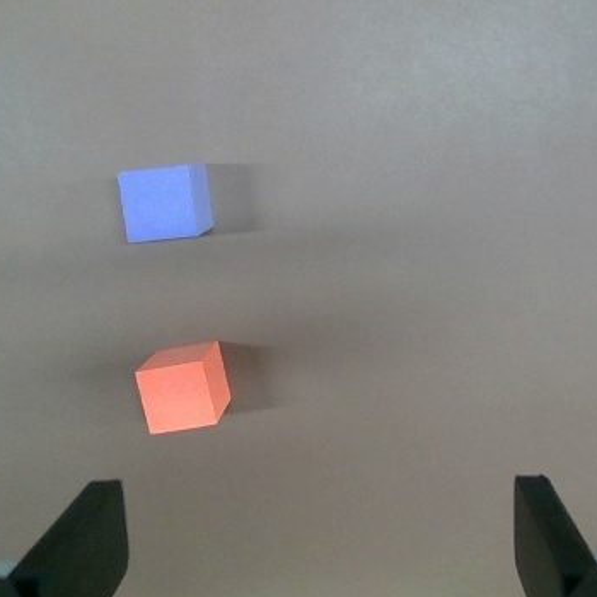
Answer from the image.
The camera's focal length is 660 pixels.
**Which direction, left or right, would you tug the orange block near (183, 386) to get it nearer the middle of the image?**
right

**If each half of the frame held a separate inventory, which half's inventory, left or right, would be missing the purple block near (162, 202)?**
right

